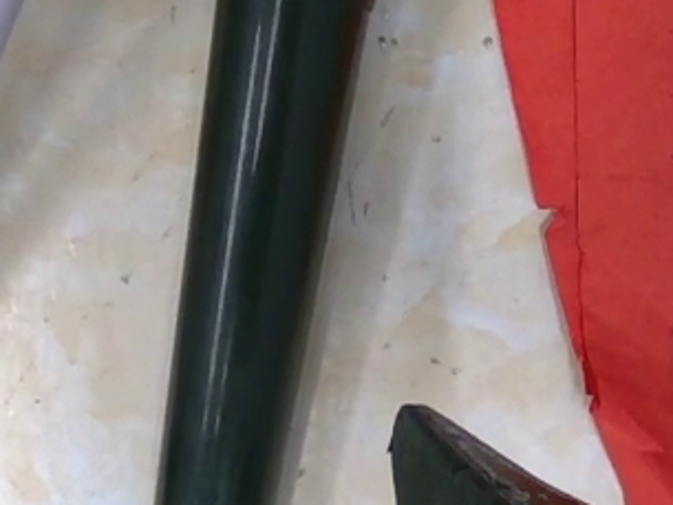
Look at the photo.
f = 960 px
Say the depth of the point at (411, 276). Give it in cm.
approx. 25.0 centimetres
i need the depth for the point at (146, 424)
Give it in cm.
approx. 26.6 centimetres
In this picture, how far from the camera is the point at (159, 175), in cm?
approx. 25.5 centimetres
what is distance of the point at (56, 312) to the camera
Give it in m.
approx. 0.265 metres
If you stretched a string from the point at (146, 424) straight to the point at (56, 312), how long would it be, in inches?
approx. 1.6 inches
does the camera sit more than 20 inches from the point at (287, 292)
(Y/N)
N
